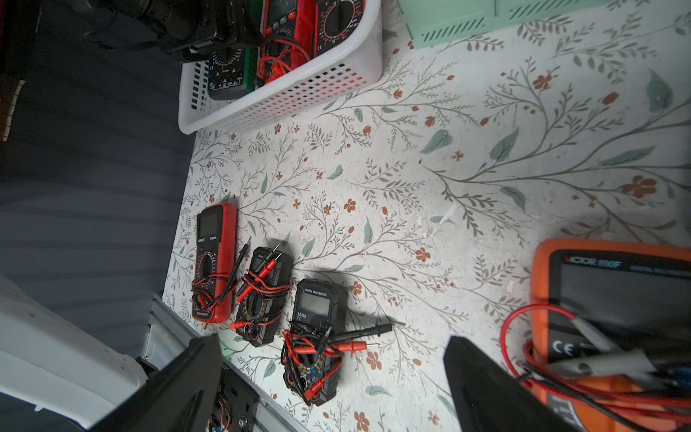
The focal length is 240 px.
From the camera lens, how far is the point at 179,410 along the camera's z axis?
0.237ft

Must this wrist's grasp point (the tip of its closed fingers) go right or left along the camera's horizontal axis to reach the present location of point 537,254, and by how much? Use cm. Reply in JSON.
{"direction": "right", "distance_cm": 15.2}

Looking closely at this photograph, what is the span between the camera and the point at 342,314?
289 mm

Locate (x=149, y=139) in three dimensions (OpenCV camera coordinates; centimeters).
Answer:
(-41.0, -14.8, 53.4)

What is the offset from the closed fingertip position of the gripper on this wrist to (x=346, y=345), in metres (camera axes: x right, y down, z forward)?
(0.012, 0.082, 0.162)

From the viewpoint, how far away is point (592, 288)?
0.16m

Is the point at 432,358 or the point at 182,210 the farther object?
the point at 182,210

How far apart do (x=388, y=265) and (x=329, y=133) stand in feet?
0.65

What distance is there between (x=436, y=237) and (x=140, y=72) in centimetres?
65.2

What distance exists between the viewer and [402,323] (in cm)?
26.4

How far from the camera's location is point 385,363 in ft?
0.88

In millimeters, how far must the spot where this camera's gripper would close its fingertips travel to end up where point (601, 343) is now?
172

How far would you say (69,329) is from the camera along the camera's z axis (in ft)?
0.86

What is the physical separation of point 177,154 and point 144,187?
100 millimetres

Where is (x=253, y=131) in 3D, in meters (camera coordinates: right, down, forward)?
(-0.157, -0.145, 0.467)

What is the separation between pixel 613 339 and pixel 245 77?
447 mm

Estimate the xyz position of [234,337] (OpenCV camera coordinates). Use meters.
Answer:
(-0.170, 0.198, 0.409)

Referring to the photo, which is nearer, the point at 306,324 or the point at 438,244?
the point at 438,244

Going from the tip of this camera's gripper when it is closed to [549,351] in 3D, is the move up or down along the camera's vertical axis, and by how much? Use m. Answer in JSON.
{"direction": "down", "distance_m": 0.039}

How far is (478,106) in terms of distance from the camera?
254mm

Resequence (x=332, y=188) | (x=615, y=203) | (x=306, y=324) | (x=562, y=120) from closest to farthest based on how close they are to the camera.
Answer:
(x=615, y=203)
(x=562, y=120)
(x=306, y=324)
(x=332, y=188)

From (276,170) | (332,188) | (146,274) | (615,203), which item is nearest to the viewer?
(615,203)

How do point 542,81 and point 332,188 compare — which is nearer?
point 542,81

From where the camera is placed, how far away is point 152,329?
568 mm

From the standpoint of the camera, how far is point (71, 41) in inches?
16.83

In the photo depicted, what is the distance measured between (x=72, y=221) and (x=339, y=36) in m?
0.57

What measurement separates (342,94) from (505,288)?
0.29m
